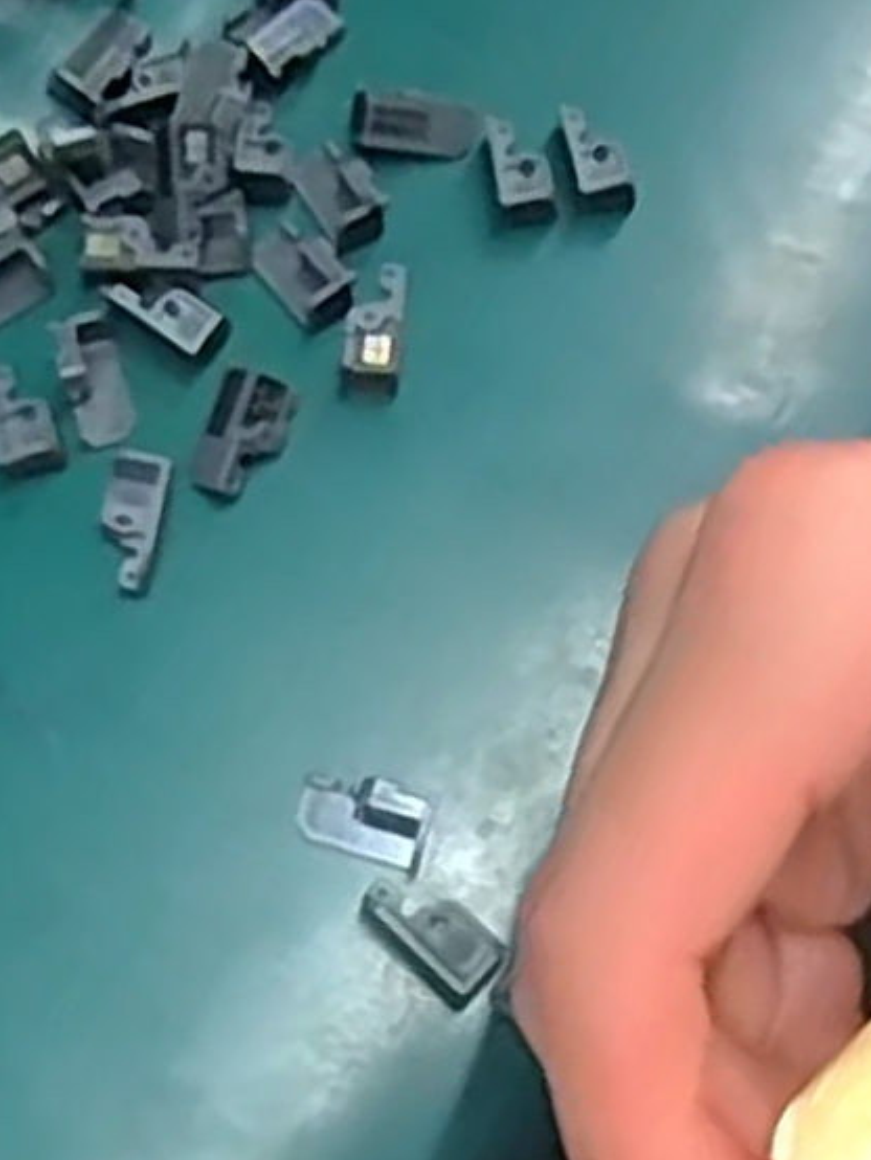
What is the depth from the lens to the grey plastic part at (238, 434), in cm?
28.6
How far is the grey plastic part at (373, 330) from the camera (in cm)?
29.1
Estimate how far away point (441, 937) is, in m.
0.26
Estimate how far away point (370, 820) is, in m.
0.26
